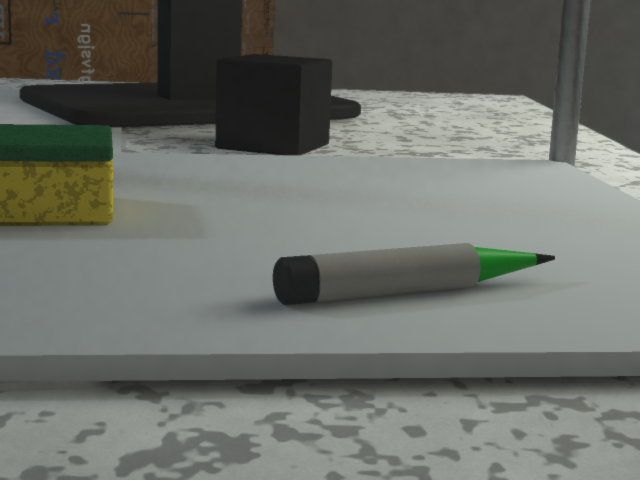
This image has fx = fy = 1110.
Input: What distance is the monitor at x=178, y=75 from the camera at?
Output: Around 78.8 centimetres
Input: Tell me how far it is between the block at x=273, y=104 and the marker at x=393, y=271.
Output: Around 32.4 centimetres
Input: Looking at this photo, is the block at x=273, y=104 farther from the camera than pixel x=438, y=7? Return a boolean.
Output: False
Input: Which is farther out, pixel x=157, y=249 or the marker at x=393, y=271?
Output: Pixel x=157, y=249
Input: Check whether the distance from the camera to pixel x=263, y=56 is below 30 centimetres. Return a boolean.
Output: False
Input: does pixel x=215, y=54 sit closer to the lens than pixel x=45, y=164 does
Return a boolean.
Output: False
